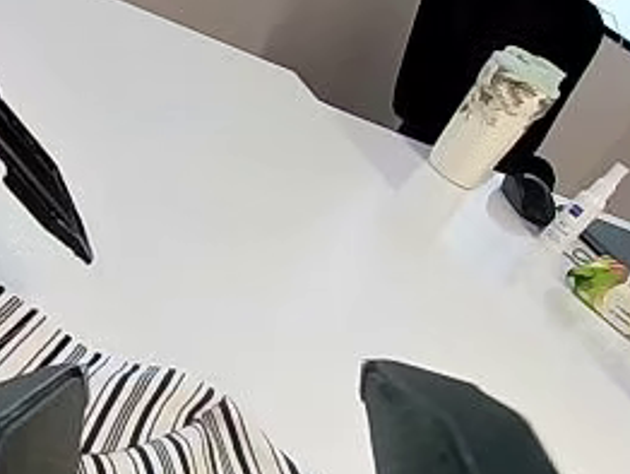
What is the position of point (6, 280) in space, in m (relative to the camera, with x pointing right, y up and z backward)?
(-0.145, -0.020, -0.331)

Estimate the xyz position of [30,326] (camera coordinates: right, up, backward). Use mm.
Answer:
(-123, -38, -304)

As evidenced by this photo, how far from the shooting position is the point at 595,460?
504 mm

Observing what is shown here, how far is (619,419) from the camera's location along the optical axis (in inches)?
22.96

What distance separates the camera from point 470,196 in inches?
34.73

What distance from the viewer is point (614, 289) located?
2.538ft

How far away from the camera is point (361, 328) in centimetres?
48.0

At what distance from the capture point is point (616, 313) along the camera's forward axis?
30.21 inches

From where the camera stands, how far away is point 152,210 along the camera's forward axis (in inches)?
18.14

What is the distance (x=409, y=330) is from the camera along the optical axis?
0.51m

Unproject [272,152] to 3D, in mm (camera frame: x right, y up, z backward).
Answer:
(-38, 72, -651)

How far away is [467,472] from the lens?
0.07m
